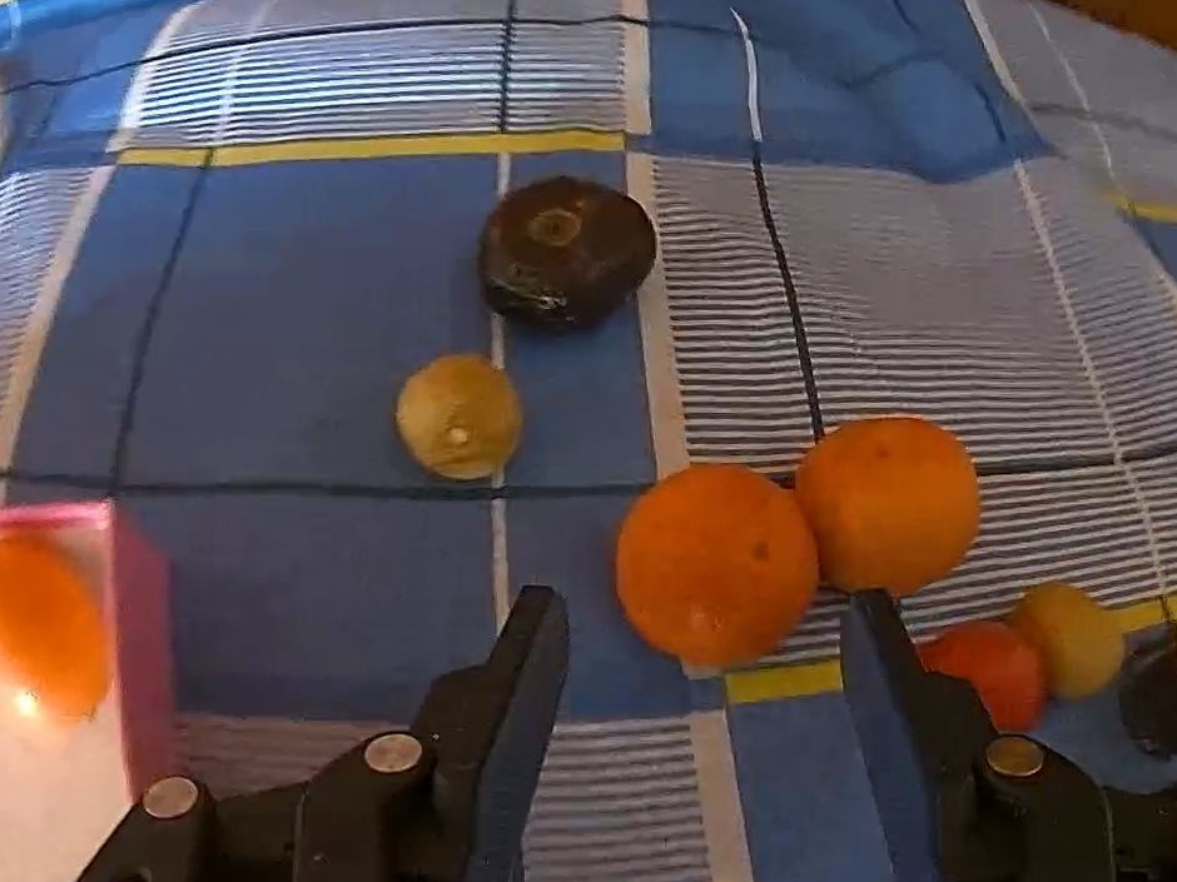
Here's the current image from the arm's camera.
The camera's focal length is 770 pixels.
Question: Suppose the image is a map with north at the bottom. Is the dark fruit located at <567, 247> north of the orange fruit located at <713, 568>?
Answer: no

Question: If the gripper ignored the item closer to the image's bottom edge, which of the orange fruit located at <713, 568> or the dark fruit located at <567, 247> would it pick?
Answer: the dark fruit

